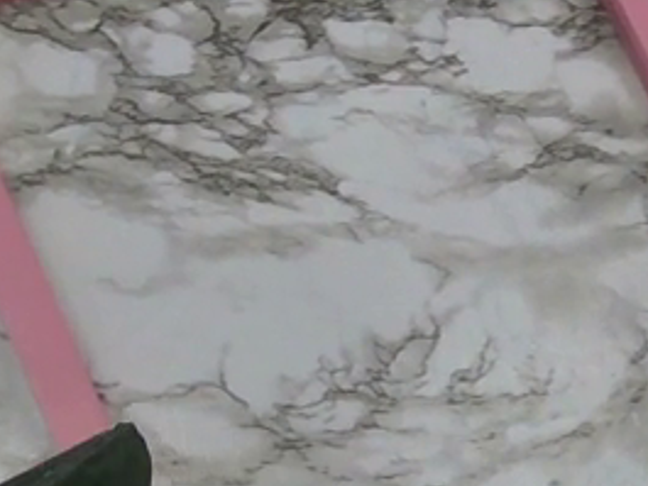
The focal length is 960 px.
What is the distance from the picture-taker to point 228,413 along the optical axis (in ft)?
1.291

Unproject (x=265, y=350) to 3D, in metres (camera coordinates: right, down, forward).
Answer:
(-0.024, 0.045, 0.405)

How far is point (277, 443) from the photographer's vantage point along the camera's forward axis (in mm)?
393

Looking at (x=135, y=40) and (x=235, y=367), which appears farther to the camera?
(x=135, y=40)

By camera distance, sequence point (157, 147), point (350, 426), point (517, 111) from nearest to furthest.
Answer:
point (350, 426) → point (157, 147) → point (517, 111)

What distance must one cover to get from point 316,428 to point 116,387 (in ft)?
0.265

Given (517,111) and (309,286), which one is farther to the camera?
(517,111)

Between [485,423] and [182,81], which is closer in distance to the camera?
[485,423]

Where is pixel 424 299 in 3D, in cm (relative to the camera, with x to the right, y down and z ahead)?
(4.5, 2.5, 42.4)

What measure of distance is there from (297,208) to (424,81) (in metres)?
0.091

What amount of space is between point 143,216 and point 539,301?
6.97 inches

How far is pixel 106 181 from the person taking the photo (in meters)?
0.418

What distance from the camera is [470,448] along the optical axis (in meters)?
0.404

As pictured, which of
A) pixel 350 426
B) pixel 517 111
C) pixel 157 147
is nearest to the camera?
pixel 350 426

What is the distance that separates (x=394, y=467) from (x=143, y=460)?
0.851 feet

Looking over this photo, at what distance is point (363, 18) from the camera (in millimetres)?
466

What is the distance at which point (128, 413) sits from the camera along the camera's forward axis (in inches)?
15.27

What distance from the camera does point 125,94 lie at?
0.433 metres

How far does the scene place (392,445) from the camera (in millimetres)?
399

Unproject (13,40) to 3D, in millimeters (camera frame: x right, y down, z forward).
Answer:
(-128, -83, 433)

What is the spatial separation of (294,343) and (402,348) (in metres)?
0.046

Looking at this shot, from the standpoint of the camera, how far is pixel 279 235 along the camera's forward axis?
1.386ft

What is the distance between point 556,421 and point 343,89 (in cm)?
18.0
